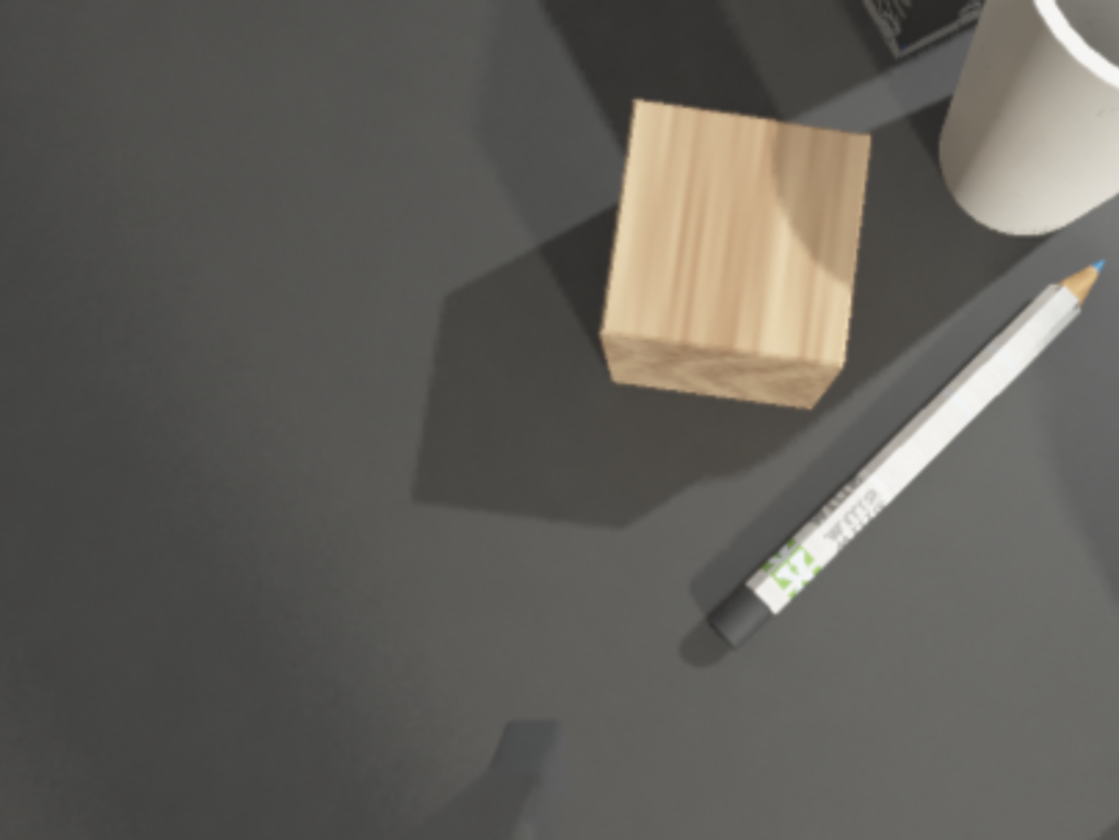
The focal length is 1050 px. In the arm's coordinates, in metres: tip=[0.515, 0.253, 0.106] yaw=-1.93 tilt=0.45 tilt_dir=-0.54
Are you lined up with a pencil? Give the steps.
Pencil: at (902, 460)
Going straight down, the gripper lands at: (771, 664)
Gap right in the picture ≈ 0.033 m
Gap up in the picture ≈ 0.052 m
Picture right, in the arm's axes = (cos(yaw), sin(yaw)) = (cos(-1.93), sin(-1.93)) = (-0.352, -0.936)
Picture up, in the arm's axes = (-sin(yaw), cos(yaw)) = (0.936, -0.352)
Move = gap right * picture right + gap up * picture up = 0.033 * (-0.352, -0.936) + 0.052 * (0.936, -0.352) = (0.037, -0.049) m
New position = tip + move = (0.515, 0.253) + (0.037, -0.049) = (0.552, 0.204) m
Length of the move = sqrt(0.037^2 + (-0.049)^2) = 0.061 m
Lined up (within 0.02 m)? 0.061 >= 0.02, so no
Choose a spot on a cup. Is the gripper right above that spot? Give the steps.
Cup: at (1098, 122)
Going straight down, the gripper lands at: (771, 664)
Gap right in the picture ≈ 0.058 m
Gap up in the picture ≈ 0.108 m
Picture right, in the arm's axes = (cos(yaw), sin(yaw)) = (cos(-1.93), sin(-1.93)) = (-0.352, -0.936)
Picture up, in the arm's axes = (-sin(yaw), cos(yaw)) = (0.936, -0.352)
Move = gap right * picture right + gap up * picture up = 0.058 * (-0.352, -0.936) + 0.108 * (0.936, -0.352) = (0.081, -0.092) m
New position = tip + move = (0.515, 0.253) + (0.081, -0.092) = (0.596, 0.161) m
Length of the move = sqrt(0.081^2 + (-0.092)^2) = 0.123 m
Lined up (within 0.02 m)? 0.123 >= 0.02, so no
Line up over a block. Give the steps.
Block: at (733, 255)
Going straight down, the gripper lands at: (771, 664)
Gap right in the picture ≈ -0.012 m
Gap up in the picture ≈ 0.091 m
Picture right, in the arm's axes = (cos(yaw), sin(yaw)) = (cos(-1.93), sin(-1.93)) = (-0.352, -0.936)
Picture up, in the arm's axes = (-sin(yaw), cos(yaw)) = (0.936, -0.352)
Move = gap right * picture right + gap up * picture up = -0.012 * (-0.352, -0.936) + 0.091 * (0.936, -0.352) = (0.089, -0.021) m
New position = tip + move = (0.515, 0.253) + (0.089, -0.021) = (0.604, 0.232) m
Length of the move = sqrt(0.089^2 + (-0.021)^2) = 0.091 m
Already lined up (within 0.02 m)? 0.091 >= 0.02, so no
